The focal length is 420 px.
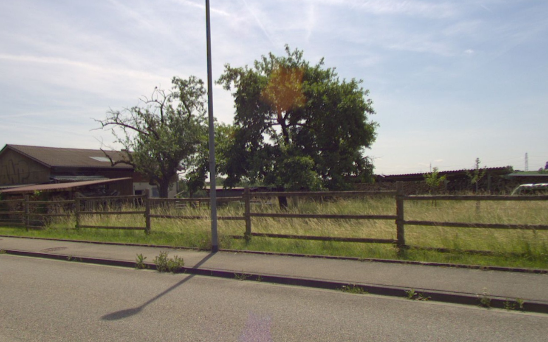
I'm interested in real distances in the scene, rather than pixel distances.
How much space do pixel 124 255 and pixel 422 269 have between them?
270 inches

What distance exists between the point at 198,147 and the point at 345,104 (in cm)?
865

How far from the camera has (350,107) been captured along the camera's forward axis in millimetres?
18707

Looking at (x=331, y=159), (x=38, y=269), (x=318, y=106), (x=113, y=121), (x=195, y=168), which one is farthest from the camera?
(x=113, y=121)

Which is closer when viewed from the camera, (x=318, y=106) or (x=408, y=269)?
(x=408, y=269)

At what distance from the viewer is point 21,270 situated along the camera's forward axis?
906 centimetres

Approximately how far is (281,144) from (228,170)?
269 centimetres

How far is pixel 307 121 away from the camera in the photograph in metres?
21.1

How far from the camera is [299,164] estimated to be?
17.7 meters

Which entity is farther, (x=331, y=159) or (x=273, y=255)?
(x=331, y=159)

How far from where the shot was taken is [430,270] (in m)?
7.58

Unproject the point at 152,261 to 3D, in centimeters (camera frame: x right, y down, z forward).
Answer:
(-277, 201, 935)

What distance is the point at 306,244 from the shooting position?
389 inches

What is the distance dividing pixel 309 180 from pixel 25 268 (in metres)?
11.0

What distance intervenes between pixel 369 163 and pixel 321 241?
11702 millimetres

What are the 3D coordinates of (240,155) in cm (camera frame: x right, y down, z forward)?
(-158, -67, 1955)

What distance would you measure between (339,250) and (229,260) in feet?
7.85

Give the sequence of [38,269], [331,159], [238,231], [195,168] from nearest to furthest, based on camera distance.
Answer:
[38,269] → [238,231] → [331,159] → [195,168]

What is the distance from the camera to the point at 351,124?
19.3 metres

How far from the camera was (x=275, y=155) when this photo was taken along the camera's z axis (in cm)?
1874

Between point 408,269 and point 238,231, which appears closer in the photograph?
point 408,269

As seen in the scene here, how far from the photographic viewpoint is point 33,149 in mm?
38673

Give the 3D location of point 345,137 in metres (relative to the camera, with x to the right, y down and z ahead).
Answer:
(3.42, -1.55, 21.34)
